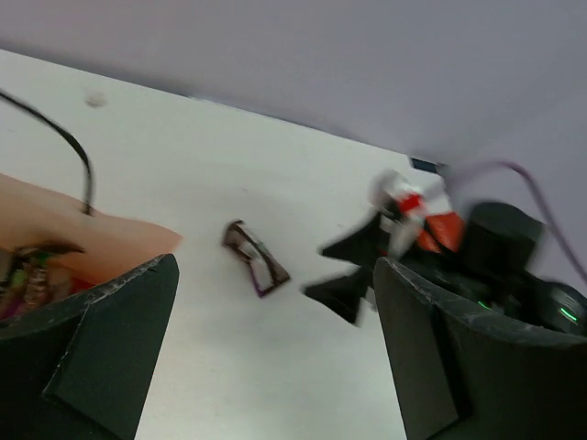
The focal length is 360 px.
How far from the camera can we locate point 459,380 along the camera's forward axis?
7.6cm

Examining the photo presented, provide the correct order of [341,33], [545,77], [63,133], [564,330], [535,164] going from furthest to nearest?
[535,164] > [545,77] > [341,33] > [63,133] > [564,330]

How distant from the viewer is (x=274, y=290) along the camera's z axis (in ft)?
1.92

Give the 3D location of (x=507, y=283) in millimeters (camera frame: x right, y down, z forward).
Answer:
(210, 57, 338)

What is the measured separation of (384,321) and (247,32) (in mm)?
521

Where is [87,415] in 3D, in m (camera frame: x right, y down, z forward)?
(-0.048, 0.046, 0.086)

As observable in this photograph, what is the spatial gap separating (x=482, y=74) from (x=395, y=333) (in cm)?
72.6

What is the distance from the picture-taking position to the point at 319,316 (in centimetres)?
61.1

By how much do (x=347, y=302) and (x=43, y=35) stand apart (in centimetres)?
54.8

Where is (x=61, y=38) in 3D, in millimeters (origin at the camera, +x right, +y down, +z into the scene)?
(-319, -263, 505)

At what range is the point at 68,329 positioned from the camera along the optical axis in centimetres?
7.8

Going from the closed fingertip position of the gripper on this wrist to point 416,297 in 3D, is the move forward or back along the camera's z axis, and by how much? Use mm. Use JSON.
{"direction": "back", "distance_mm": 50}

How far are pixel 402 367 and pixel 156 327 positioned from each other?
0.279ft

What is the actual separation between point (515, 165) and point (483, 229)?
0.67 meters

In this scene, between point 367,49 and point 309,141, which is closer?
point 367,49

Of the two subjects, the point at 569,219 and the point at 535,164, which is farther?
the point at 535,164

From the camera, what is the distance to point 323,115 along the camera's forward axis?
2.440ft

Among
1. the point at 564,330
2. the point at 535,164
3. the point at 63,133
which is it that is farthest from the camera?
the point at 535,164

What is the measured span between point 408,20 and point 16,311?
0.63 m

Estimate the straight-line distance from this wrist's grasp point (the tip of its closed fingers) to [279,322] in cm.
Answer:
44.2

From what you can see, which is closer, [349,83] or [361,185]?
[349,83]

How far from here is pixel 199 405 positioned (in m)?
0.47

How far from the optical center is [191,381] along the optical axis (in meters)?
0.47

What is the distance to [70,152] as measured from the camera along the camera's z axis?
49.9cm

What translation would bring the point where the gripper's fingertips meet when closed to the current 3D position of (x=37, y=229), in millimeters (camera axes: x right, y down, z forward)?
(-188, -12, 127)

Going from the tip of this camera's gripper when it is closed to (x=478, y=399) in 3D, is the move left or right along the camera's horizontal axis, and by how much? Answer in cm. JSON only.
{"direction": "right", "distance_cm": 4.2}

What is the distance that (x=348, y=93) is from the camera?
0.69m
